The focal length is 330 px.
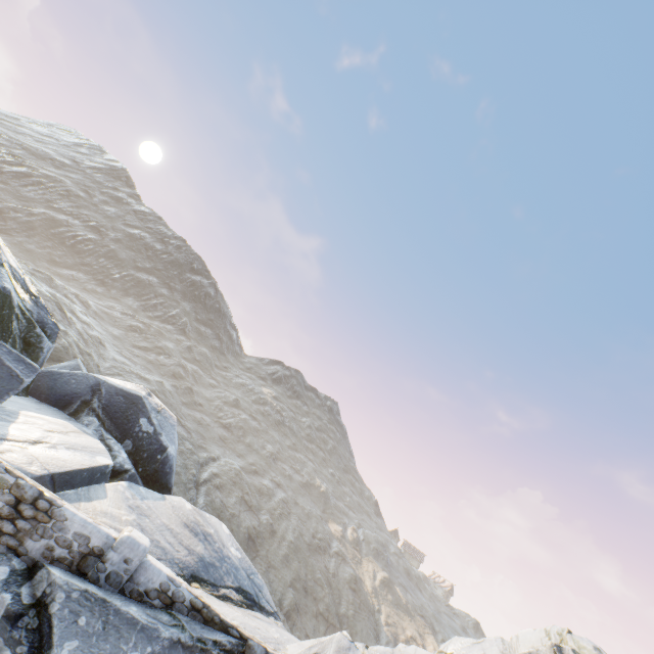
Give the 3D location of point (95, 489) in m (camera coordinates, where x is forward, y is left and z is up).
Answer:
(10.28, 7.28, -5.12)

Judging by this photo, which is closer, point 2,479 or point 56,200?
point 2,479

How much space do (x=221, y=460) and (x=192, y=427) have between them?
5.87 m

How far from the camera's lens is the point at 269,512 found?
1559 inches

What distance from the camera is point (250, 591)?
43.3ft

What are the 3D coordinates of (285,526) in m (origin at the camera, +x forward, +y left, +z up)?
(39.53, 5.00, -24.15)

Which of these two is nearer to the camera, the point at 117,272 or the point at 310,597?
the point at 310,597

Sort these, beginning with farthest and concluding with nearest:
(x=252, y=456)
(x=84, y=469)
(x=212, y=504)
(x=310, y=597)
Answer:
(x=252, y=456)
(x=310, y=597)
(x=212, y=504)
(x=84, y=469)

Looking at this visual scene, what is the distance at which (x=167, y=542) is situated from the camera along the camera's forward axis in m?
11.1

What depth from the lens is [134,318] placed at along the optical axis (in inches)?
2408

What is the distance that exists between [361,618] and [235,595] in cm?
3499

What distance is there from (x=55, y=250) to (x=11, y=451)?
69.9 m

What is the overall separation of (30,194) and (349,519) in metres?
89.5

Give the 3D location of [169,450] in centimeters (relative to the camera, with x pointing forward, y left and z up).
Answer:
(1600, 772, -603)

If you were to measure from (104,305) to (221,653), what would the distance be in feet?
213

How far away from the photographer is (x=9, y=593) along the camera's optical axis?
6.02 m

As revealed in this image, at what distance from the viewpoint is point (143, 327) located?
6050cm

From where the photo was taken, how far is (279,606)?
92.6 ft

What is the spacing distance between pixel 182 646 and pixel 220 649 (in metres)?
1.08

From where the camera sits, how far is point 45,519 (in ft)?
22.7

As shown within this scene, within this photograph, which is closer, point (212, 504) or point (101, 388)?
point (101, 388)

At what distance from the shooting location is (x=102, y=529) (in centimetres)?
727

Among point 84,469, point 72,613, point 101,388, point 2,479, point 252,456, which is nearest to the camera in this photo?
point 72,613
